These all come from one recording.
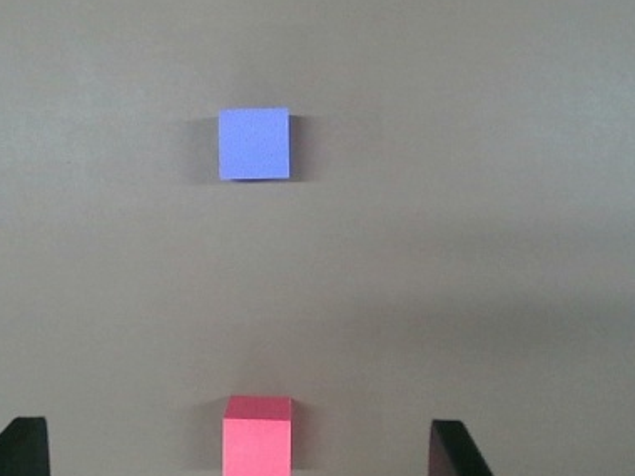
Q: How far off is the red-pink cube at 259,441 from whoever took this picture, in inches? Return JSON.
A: {"estimate_in": 23}
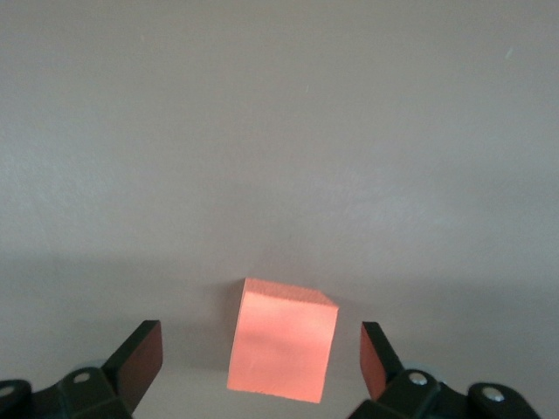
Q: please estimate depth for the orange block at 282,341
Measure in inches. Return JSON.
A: {"estimate_in": 8}
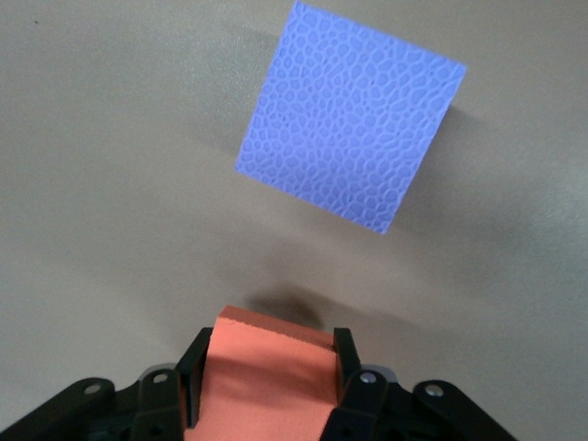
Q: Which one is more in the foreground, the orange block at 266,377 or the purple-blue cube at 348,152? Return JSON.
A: {"estimate": "purple-blue cube"}
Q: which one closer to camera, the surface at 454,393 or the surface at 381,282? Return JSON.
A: {"estimate": "surface at 454,393"}
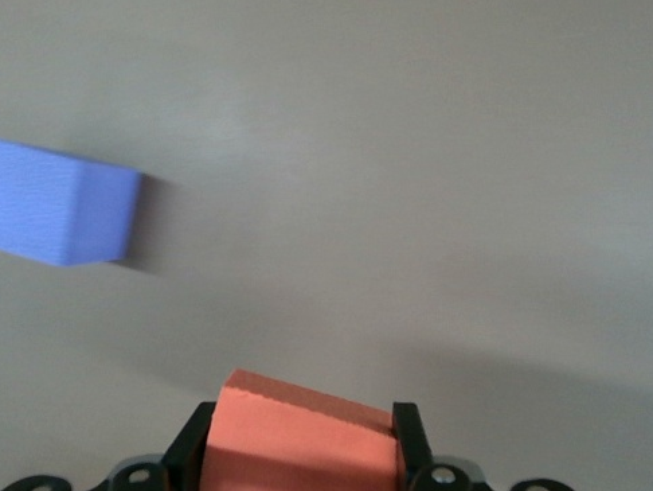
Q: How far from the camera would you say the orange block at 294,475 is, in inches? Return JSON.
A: {"estimate_in": 6}
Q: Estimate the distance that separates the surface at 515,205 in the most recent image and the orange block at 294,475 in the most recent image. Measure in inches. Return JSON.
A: {"estimate_in": 8}
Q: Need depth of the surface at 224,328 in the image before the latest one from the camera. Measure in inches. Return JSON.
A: {"estimate_in": 6}
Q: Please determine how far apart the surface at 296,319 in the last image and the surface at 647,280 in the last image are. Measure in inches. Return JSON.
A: {"estimate_in": 8}
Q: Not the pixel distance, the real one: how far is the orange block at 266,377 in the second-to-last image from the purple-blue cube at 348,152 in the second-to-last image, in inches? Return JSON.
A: {"estimate_in": 4}
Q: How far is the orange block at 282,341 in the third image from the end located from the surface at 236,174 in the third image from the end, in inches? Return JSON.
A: {"estimate_in": 5}
